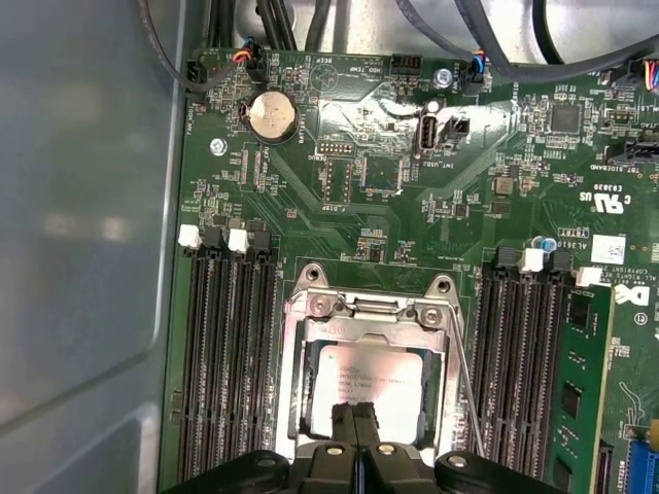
Q: the depth at the spot at pixel x=177, y=300 in cm?
A: Maybe 18.0 centimetres.
Q: Checking: how far is the cpu located at x=373, y=384 from my camera right now in cm?
A: Estimated at 16.8 centimetres.
Q: How far does the cpu located at x=373, y=384 sit from the thin socket lever located at x=465, y=384 in cm?
A: Close to 4.0 centimetres.
Q: In this picture, how far from the camera is the spot at pixel x=374, y=265 in cm?
A: 17.6 centimetres.
Q: Is the thin socket lever located at x=465, y=384 less than 42 centimetres from the camera? Yes or no?
A: Yes.
